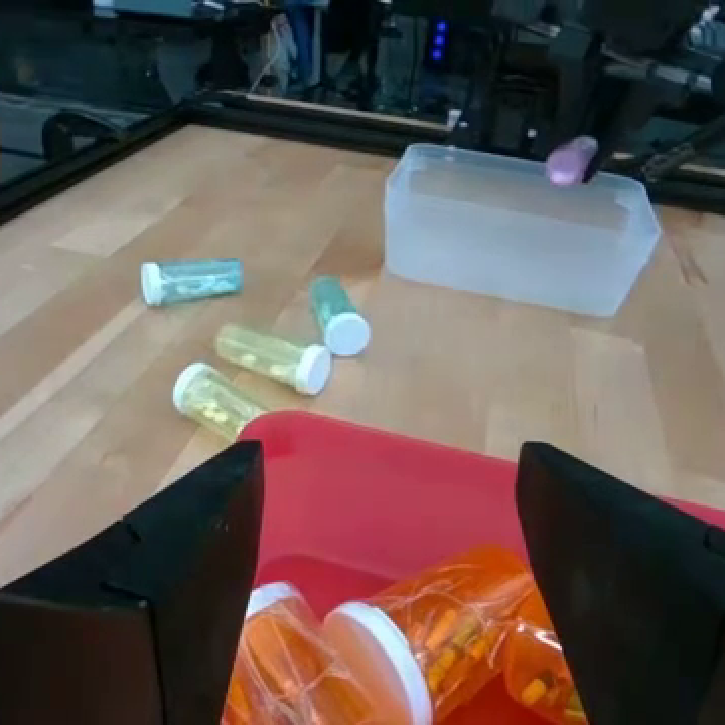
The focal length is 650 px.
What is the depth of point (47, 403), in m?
0.330
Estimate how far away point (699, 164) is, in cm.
73.6
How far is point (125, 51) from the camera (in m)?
2.841
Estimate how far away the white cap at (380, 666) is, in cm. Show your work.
True span ~ 1.6 cm
Edges: (361, 682), (408, 646)
Span in pixels = sqrt((408 - 361)**2 + (682 - 646)**2) = 59 px
Distance from the camera = focal length * true span / span in pixels = 650 * 1.6 / 59 = 17.6 cm
